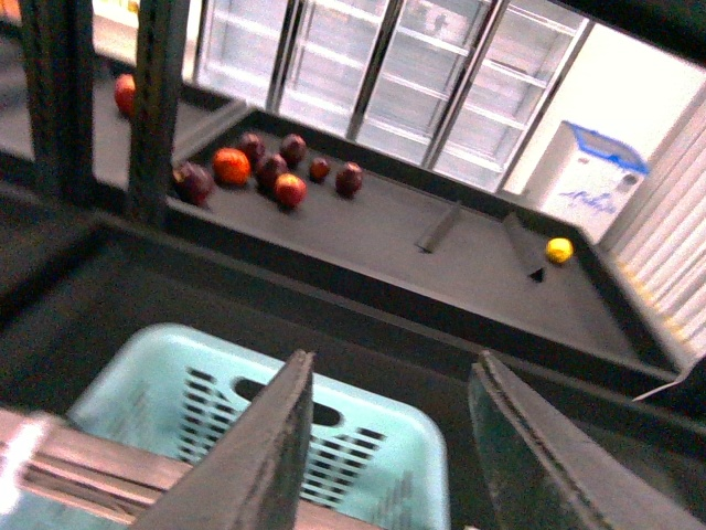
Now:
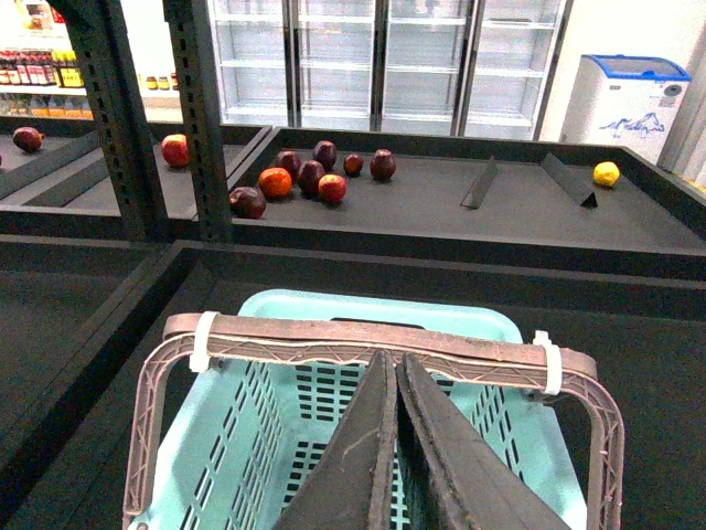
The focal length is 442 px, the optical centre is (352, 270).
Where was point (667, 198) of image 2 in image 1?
[606, 291]
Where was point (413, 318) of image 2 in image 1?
[328, 400]
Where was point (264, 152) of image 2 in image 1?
[227, 128]
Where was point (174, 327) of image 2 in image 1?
out of view
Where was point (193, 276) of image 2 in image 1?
[102, 257]
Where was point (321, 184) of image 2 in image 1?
[279, 184]
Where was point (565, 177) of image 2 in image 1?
[521, 241]
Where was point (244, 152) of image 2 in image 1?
[206, 123]
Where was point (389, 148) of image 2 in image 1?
[360, 163]
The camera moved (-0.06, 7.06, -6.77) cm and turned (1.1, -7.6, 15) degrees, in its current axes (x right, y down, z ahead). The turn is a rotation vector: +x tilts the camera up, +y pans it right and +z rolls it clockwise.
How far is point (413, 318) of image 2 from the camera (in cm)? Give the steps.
Same point in image 1: (328, 400)
Lens distortion: small
With the camera's turn undone = (328, 400) rotated by (-1.1, 7.6, -15) degrees = (422, 404)
Disparity in y = 404 - 318 = 86 px
Pixels from centre = 404 - 270 = 134 px
Depth = (focal length * move down - pixels from centre * move ahead) / disparity = (442 * 7.06 - 134 * (-6.77)) / 86 = (3120.52 - (-907.18)) / 86 = 4027.7 / 86 = 46.8 cm
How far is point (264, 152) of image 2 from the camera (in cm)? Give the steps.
Same point in image 1: (227, 128)
Lens distortion: small
With the camera's turn undone = (227, 128) rotated by (-1.1, 7.6, -15) degrees = (258, 170)
Disparity in y = 170 - 152 = 18 px
Pixels from centre = 170 - 270 = -100 px
Depth = (focal length * move down - pixels from centre * move ahead) / disparity = (442 * 7.06 - (-100) * (-6.77)) / 18 = (3120.52 - 677) / 18 = 2443.52 / 18 = 135.8 cm
